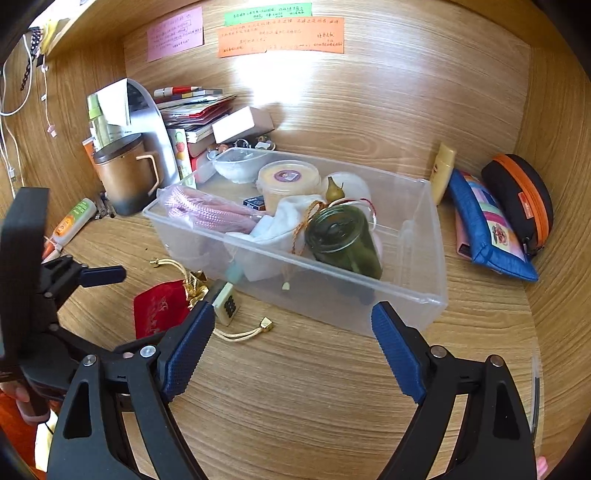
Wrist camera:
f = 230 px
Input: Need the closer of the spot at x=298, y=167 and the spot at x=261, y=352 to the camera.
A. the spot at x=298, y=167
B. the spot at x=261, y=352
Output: B
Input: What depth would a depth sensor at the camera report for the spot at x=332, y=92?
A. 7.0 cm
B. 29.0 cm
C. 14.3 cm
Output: B
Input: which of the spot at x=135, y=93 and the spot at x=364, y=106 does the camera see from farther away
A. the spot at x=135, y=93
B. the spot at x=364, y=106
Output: B
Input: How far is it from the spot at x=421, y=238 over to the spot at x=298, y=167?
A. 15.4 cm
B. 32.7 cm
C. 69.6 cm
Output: A
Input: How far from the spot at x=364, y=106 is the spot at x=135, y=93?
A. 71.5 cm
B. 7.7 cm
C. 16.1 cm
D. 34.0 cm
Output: D
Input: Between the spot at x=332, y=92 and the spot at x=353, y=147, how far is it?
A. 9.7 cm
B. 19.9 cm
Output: A
